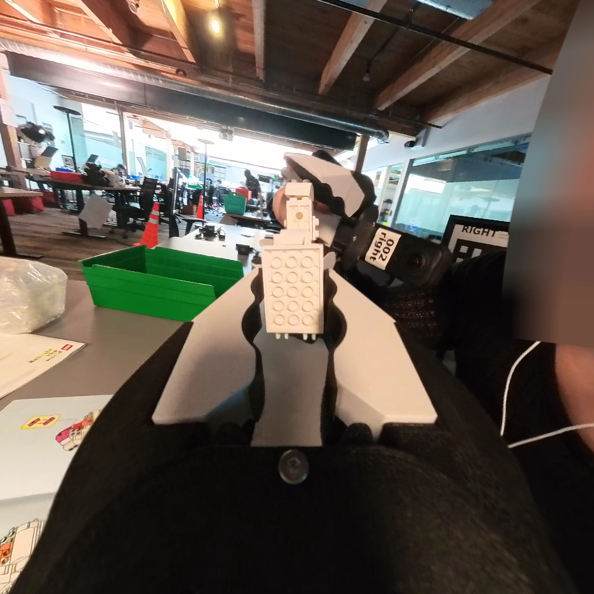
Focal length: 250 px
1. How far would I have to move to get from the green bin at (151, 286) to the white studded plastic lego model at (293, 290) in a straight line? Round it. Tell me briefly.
Around 49 centimetres.
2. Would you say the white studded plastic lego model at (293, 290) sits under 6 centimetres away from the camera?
no
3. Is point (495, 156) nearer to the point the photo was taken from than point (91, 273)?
no
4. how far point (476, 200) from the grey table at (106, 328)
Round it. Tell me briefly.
Roughly 559 centimetres in a straight line.
